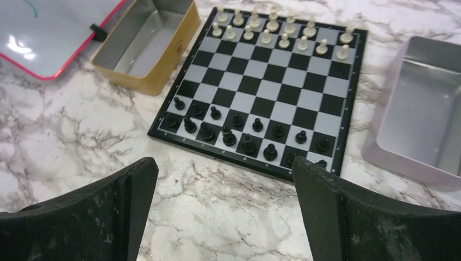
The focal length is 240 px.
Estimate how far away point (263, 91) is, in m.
0.367
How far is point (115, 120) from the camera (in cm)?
40.1
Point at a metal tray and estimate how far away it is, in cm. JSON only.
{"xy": [412, 146], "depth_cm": 32.1}
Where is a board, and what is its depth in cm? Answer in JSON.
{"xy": [287, 86], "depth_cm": 36.5}
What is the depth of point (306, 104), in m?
0.349
